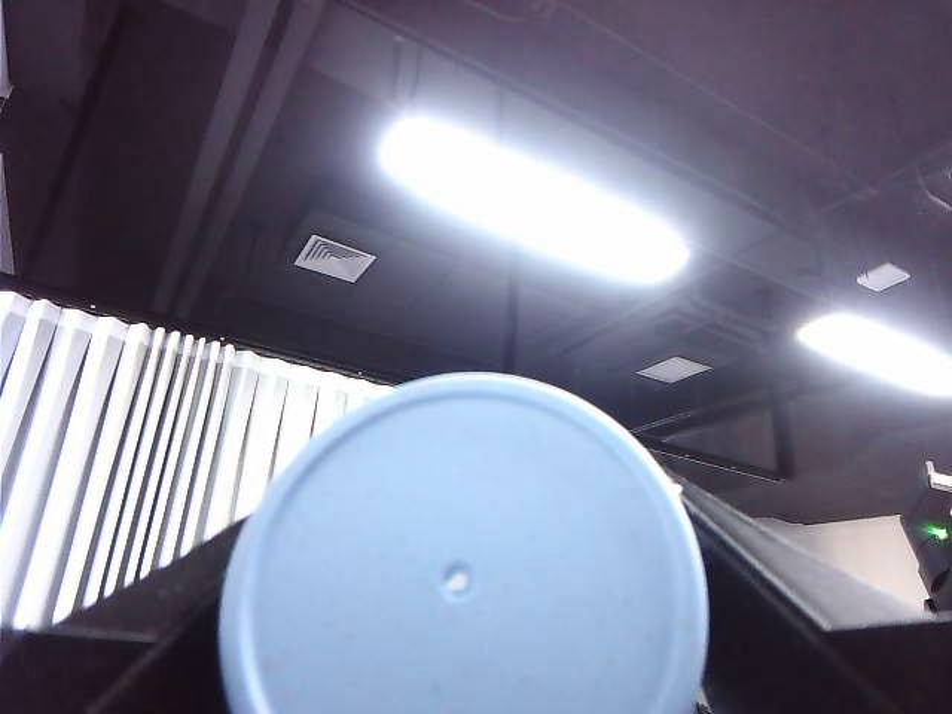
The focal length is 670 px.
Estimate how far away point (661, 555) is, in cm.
9.9
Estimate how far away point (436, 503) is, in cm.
10.1
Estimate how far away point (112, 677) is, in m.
0.078
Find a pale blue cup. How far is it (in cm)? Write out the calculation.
Pixel: (463, 552)
Opposite edges: (237, 543), (696, 543)
Size in the image = 696 − 237 = 459 px
Actual size ≈ 6.7 cm
Distance = focal length × actual size / size in the image = 670 × 6.7 / 459 = 9.8 cm
